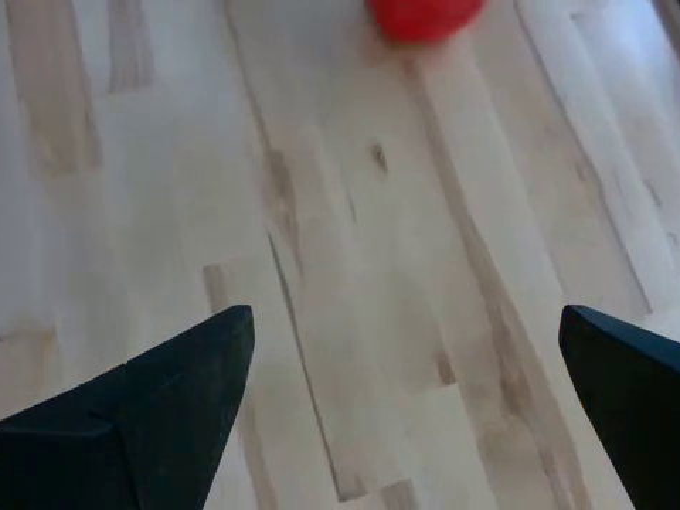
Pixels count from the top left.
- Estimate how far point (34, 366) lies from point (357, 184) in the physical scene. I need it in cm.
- Estimated: 22.0cm.
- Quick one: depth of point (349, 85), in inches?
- It's 12.7in away.
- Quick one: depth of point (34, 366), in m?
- It's about 0.276m away.
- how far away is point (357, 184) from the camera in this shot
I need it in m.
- It's about 0.307m away.
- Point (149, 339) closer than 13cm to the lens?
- no
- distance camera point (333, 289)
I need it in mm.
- Estimated at 292mm.
